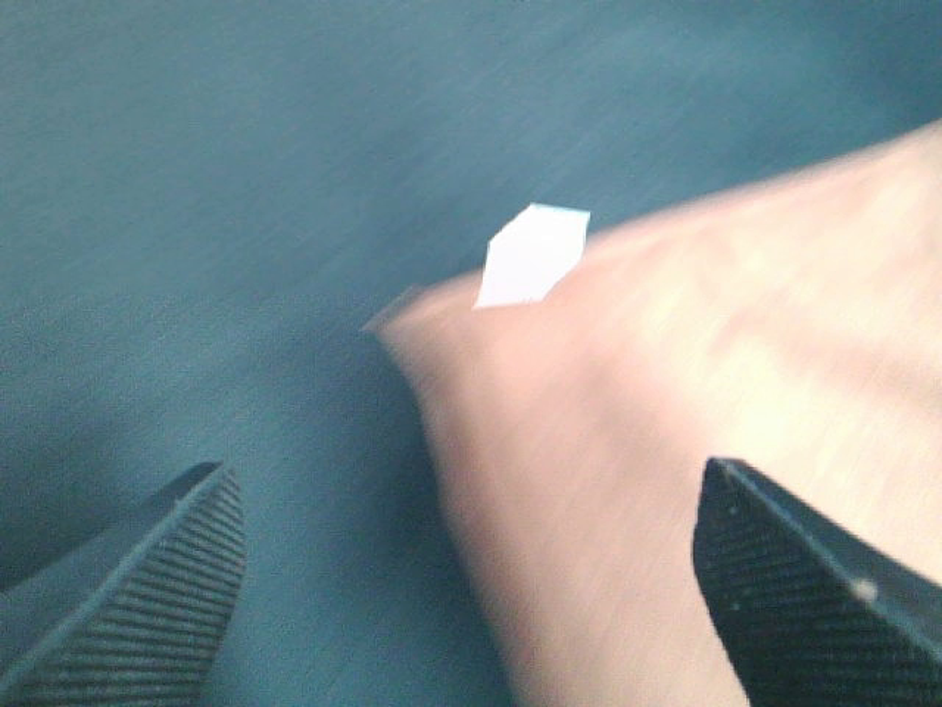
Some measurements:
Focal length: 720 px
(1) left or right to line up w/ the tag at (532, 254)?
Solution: Right
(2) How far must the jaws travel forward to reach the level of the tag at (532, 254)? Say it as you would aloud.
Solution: Two hundred fifteen millimetres
